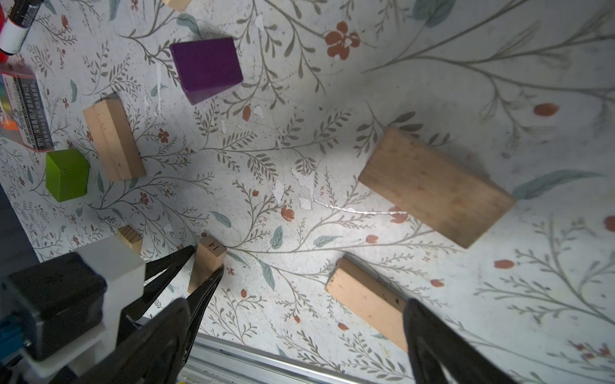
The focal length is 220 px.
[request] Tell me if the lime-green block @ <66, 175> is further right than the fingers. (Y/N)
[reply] N
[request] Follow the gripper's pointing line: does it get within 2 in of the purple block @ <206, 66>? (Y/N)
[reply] N
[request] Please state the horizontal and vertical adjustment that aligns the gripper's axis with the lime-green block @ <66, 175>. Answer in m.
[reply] left: 0.284 m and down: 0.021 m
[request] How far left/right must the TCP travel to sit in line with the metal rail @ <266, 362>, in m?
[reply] left: 0.031 m
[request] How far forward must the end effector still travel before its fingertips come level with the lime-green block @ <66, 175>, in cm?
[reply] 18.9 cm
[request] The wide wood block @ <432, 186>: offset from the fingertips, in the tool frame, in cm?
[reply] right: 6.6 cm, up: 4.2 cm and forward: 2.9 cm
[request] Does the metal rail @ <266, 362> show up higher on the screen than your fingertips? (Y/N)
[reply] N
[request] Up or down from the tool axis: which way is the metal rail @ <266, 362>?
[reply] down
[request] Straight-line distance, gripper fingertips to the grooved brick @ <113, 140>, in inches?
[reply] 9.7 in
